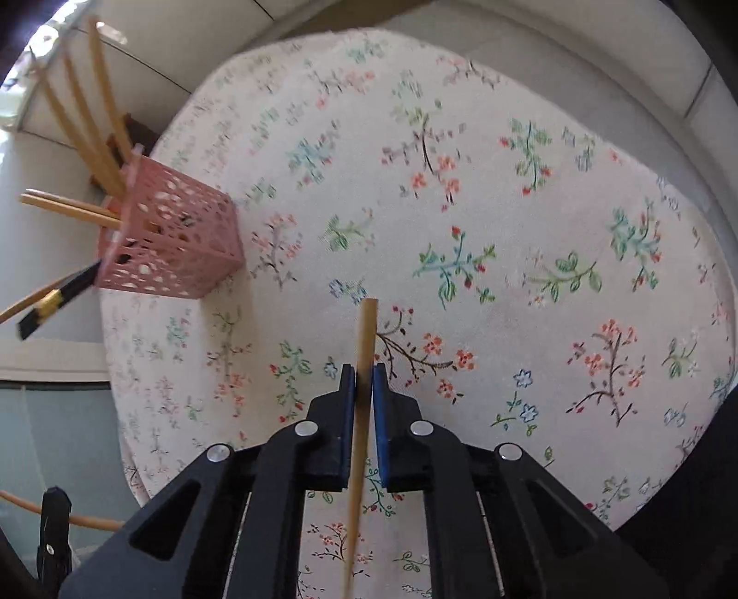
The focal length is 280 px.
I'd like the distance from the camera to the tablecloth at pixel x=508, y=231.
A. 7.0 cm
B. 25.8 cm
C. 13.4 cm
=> C
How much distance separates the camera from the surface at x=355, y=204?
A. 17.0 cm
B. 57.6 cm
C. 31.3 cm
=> A
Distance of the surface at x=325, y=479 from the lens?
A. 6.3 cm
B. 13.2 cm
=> A
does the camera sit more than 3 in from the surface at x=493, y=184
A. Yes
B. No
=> A
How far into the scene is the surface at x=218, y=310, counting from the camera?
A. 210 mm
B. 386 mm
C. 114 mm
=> A
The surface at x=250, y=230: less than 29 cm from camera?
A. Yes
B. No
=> A
